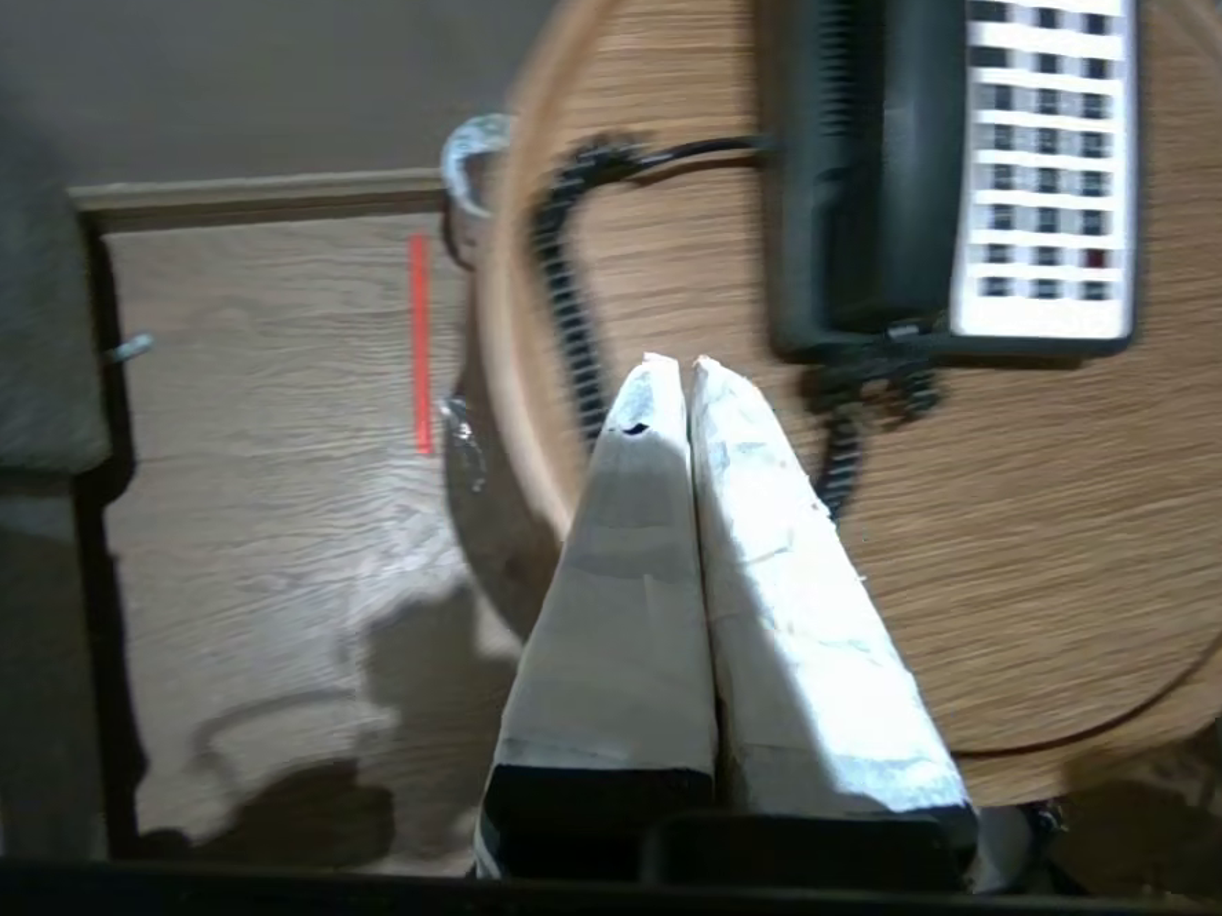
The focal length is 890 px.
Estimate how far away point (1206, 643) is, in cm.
38.2
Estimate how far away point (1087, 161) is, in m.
0.34
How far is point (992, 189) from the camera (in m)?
0.33
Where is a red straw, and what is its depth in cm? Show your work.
Position in the image: (416, 243)
Edges: (418, 233), (423, 453)
Size in pixels = √((423 - 418)² + (453 - 233)²) = 220 px
True size ≈ 23.2 cm
Distance = focal length · true size / size in pixels = 890 · 23.2 / 220 = 93.9 cm
